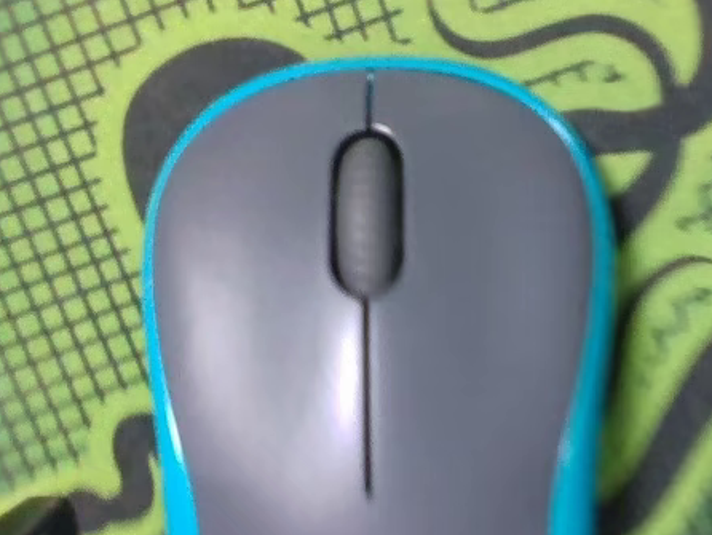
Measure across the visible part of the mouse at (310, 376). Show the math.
Actual size: about 5.6 cm
Opposite edges: (149, 376), (605, 376)
Apparent size = 605 - 149 = 456 px
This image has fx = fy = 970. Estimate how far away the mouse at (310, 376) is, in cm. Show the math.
Distance from the camera = focal length * actual size / apparent size = 970 * 5.6 / 456 = 11.9 cm
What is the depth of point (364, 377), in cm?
11.2
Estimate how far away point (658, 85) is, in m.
0.132
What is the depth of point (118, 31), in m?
0.129
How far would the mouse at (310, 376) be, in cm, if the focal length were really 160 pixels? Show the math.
Distance from the camera = focal length * actual size / apparent size = 160 * 5.6 / 456 = 2.0 cm
